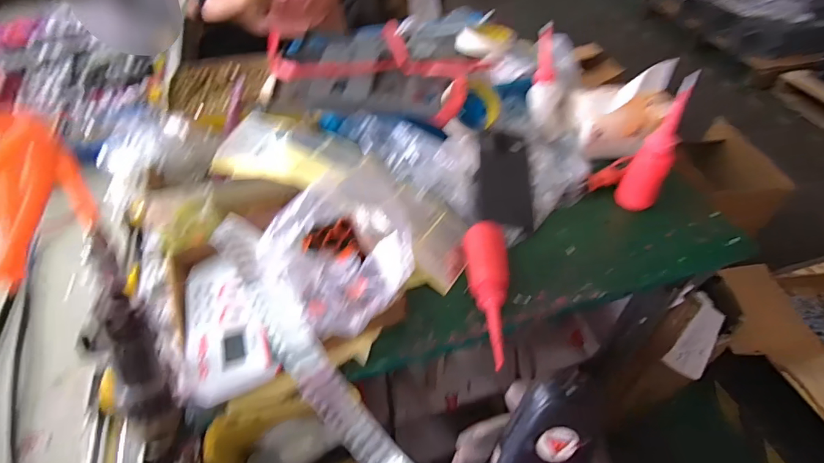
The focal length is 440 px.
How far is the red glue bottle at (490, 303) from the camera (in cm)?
48.7
